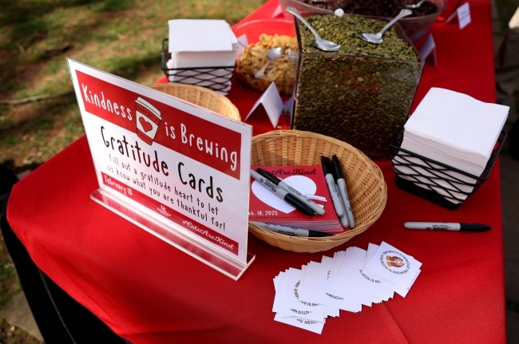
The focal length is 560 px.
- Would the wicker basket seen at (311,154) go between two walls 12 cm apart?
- no
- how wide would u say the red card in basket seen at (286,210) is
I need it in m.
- about 0.125 m
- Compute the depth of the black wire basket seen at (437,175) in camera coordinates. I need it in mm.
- about 876 mm
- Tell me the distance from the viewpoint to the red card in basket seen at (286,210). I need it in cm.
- about 82.5 cm
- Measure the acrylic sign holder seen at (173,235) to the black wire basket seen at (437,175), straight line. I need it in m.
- about 0.418 m
